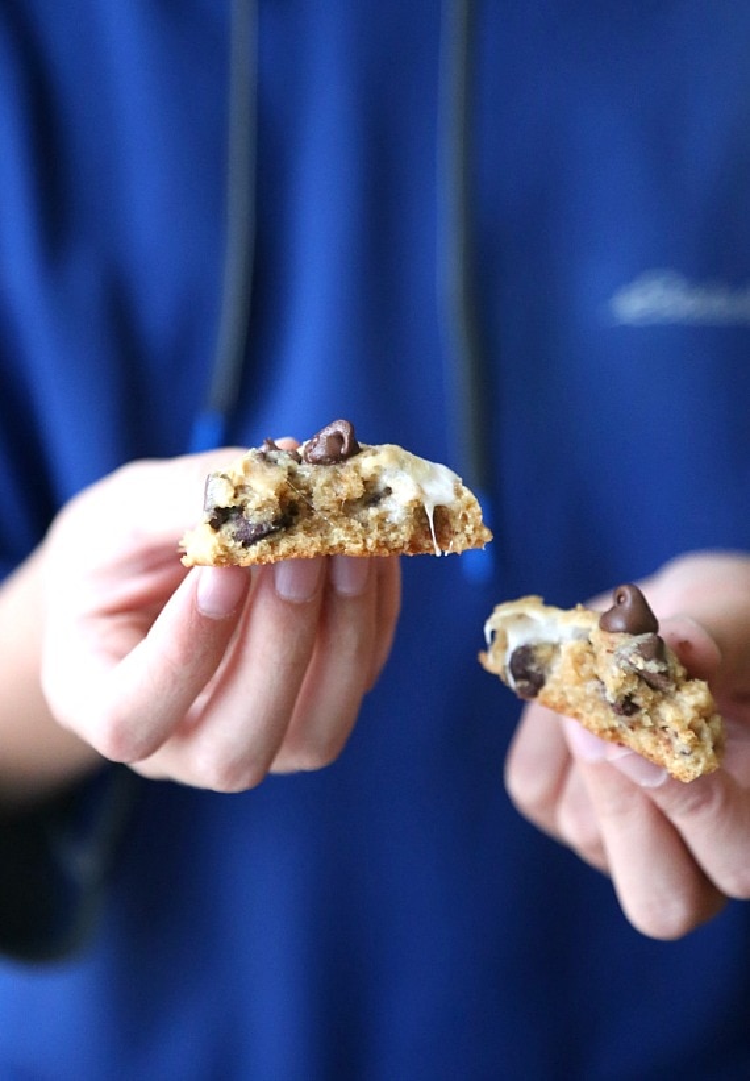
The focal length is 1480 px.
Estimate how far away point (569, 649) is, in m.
0.398
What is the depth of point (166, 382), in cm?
50.3
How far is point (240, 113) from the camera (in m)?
0.491
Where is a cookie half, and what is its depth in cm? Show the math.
Pixel: (333, 504)
Edges: (204, 510), (475, 499)
Apparent size = sqrt((475 - 204)**2 + (510 - 499)**2) = 271 px
Actual size ~ 6.7 cm
Distance from the camera = focal length * actual size / apparent size = 1480 * 6.7 / 271 = 36.6 cm
